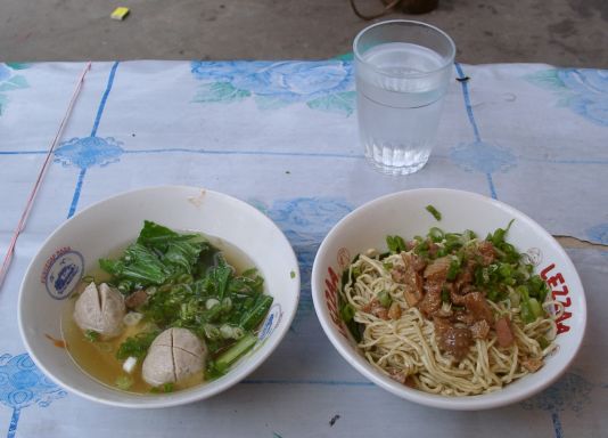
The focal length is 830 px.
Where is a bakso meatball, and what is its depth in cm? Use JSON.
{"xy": [173, 357], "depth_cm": 49.6}
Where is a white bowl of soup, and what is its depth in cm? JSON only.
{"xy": [157, 298], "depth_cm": 54.8}
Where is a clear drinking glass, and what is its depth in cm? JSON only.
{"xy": [401, 91], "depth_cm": 59.6}
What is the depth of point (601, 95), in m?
0.71
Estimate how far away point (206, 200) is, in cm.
57.5
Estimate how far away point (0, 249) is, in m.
0.60
